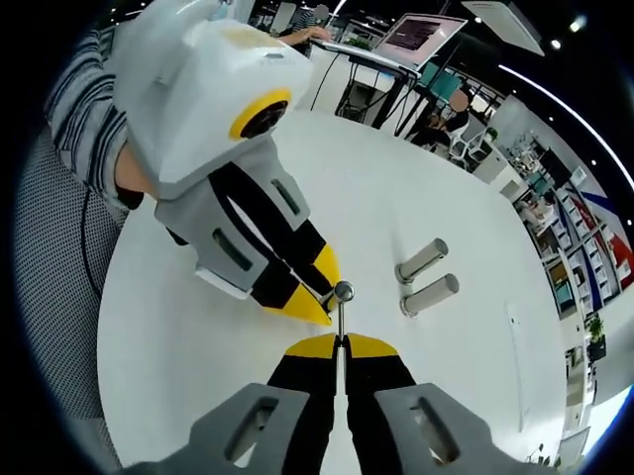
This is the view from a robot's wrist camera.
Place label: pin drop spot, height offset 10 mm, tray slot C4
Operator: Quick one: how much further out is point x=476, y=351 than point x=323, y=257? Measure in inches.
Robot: 2.5
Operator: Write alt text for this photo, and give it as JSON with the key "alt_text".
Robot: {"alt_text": "Two grippers with yellow fingertips meet at a small metal piece above a white table, with two silver cylinders nearby and an office in the background."}
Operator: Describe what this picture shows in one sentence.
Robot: A fisheye view over a white table in an office shows a gripper with yellow-tipped black fingers at the bottom edge, another similar gripper held by a person in a striped sleeve, and some silver metal pins.
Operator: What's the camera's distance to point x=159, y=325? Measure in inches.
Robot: 4.5
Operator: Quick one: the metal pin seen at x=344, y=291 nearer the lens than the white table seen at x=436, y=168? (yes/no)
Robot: Yes.
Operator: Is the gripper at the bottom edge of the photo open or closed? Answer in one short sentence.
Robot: It is closed, or very nearly so, with its fingertips close together.
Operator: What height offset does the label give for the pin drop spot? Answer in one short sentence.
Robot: The height offset is 10 mm.
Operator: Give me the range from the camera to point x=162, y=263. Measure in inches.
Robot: 5.6
